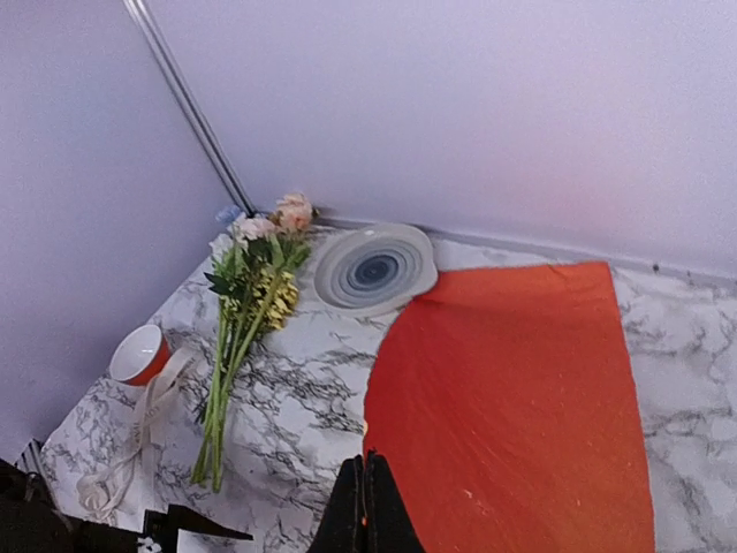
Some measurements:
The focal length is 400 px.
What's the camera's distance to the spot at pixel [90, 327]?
Roughly 679 millimeters.

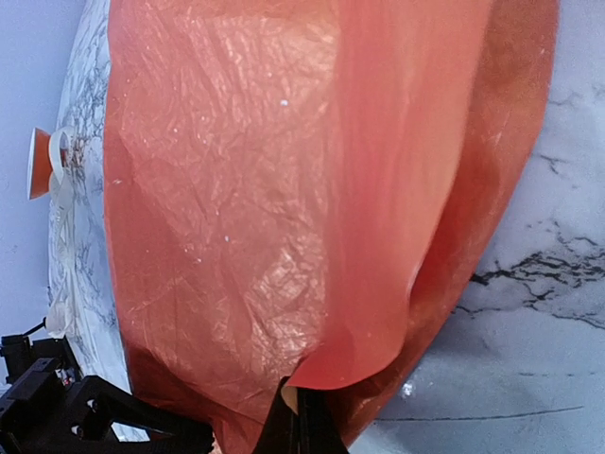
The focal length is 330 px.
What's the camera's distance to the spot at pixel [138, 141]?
Roughly 143 millimeters.

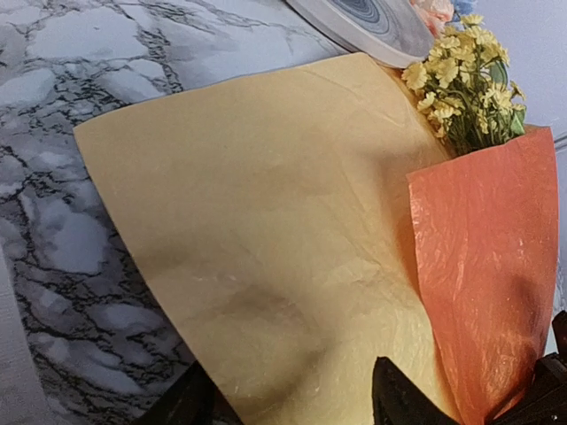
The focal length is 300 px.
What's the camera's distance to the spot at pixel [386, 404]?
Roughly 77 millimeters.

